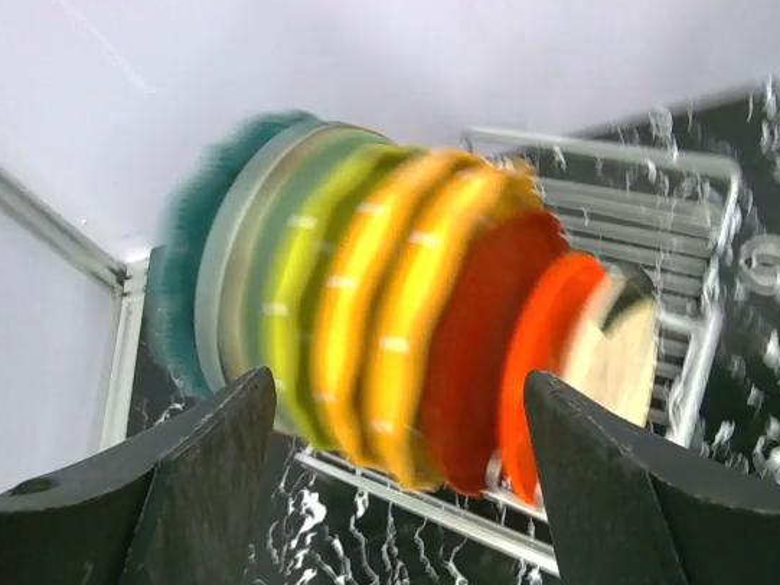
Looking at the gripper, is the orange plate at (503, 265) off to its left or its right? Right.
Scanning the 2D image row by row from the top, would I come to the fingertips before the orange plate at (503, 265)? No.
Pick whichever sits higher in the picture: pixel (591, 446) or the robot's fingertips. The robot's fingertips.
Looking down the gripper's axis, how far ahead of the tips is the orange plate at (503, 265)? Roughly 12.6 cm.
